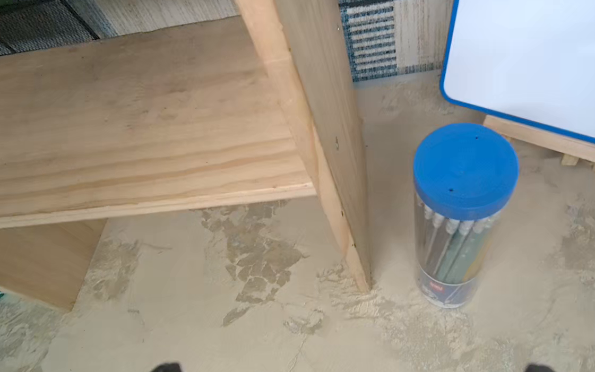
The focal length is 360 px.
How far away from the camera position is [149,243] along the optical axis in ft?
1.762

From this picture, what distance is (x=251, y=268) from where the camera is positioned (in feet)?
1.539

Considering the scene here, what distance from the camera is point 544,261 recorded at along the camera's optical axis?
0.363 m

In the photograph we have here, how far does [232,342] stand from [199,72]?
0.276m

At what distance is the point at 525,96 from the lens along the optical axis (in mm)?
353

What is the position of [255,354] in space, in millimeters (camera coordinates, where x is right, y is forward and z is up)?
(-44, 410, -175)

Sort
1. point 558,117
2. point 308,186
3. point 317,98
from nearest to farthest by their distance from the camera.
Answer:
point 317,98 → point 308,186 → point 558,117

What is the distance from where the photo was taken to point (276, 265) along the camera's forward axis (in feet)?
1.508

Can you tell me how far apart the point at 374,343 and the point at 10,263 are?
0.410m

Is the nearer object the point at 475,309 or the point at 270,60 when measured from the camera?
the point at 270,60

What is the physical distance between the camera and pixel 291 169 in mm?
253

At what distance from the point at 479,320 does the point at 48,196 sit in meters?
0.402

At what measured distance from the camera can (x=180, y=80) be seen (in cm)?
34.6

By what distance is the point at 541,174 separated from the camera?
1.358 feet

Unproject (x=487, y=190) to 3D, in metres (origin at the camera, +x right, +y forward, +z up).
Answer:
(0.120, 0.211, -0.003)

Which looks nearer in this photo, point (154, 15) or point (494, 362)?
point (494, 362)

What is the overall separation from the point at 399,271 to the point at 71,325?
1.373ft

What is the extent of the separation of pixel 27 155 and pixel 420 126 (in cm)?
44.6

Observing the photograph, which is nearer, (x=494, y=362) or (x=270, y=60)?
(x=270, y=60)

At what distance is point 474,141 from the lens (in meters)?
0.231

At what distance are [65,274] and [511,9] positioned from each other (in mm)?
599

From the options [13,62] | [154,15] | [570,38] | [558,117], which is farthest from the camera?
[154,15]

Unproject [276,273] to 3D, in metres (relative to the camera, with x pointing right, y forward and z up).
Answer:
(-0.023, 0.455, -0.101)
